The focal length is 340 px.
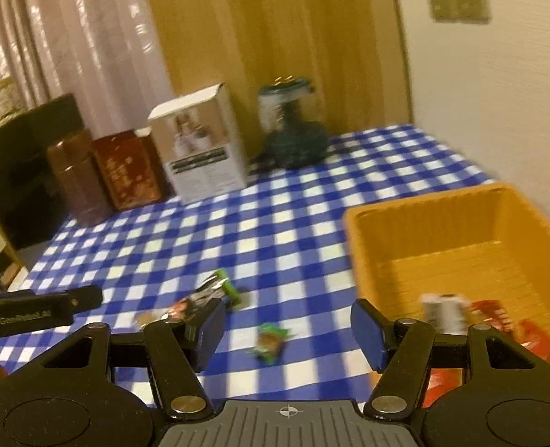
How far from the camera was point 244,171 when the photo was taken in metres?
0.652

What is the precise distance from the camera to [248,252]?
1.517 ft

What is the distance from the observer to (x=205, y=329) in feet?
0.323

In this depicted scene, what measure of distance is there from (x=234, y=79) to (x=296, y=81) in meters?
0.149

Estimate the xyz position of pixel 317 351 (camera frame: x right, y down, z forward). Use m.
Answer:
(0.039, 0.119, 0.302)

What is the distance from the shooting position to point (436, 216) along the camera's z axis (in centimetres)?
35.3

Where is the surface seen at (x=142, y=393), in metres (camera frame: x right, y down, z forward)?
(-0.135, 0.171, 0.297)

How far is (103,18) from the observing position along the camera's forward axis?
1212 millimetres

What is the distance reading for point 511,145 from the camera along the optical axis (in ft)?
1.305

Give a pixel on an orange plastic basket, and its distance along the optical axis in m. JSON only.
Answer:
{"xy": [426, 208], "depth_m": 0.352}

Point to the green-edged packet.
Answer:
[210,296]

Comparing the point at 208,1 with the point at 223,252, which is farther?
the point at 208,1

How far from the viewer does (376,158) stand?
1.998 feet

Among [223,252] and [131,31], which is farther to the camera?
[131,31]

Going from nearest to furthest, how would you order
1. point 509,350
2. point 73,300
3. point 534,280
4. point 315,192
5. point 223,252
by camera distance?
point 509,350 → point 73,300 → point 534,280 → point 223,252 → point 315,192

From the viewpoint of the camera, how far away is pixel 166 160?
23.48 inches

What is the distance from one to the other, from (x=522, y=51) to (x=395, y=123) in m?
0.430

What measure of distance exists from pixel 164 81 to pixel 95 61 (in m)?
0.367

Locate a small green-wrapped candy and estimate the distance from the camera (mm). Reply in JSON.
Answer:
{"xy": [270, 341], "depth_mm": 310}

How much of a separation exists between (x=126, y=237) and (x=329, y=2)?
607 millimetres
